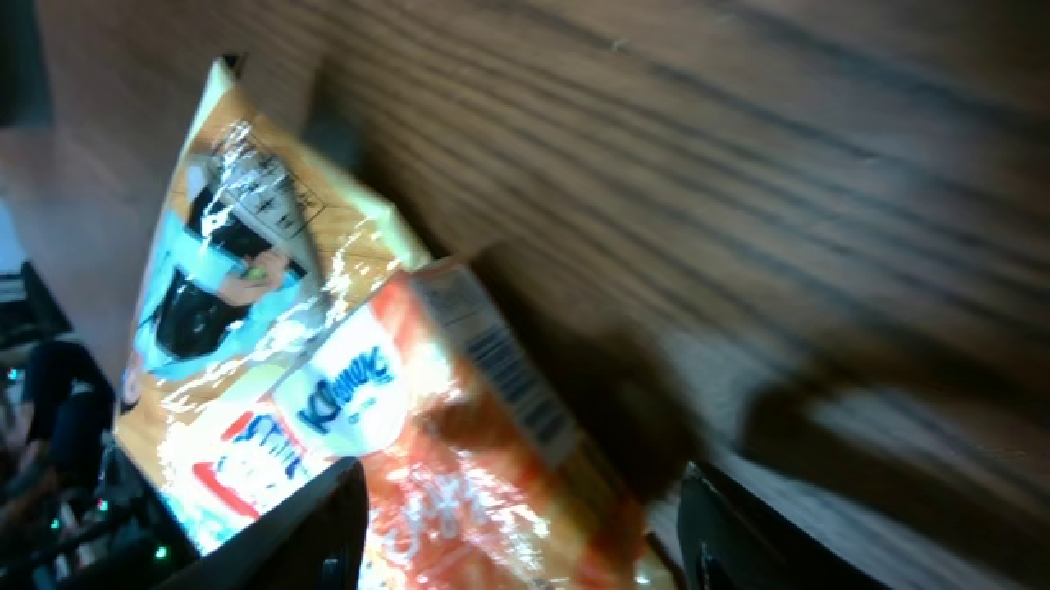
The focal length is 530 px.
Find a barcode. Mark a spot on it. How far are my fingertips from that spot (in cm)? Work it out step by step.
Where the fingertips would meet: at (519, 488), depth ≈ 9.5 cm
Barcode: at (537, 410), depth ≈ 10.7 cm
Forward = object depth - fingertip depth = 10.7 - 9.5 = 1.2 cm
Right of the fingertips ≈ 0.4 cm
Down from the fingertips ≈ -1.1 cm
Distance = sqrt(forward^2 + right^2 + down^2) = sqrt(1.2^2 + 0.4^2 + (-1.1)^2) = 1.7 cm
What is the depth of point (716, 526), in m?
0.077
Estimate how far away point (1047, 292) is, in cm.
6.8
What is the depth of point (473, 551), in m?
0.106
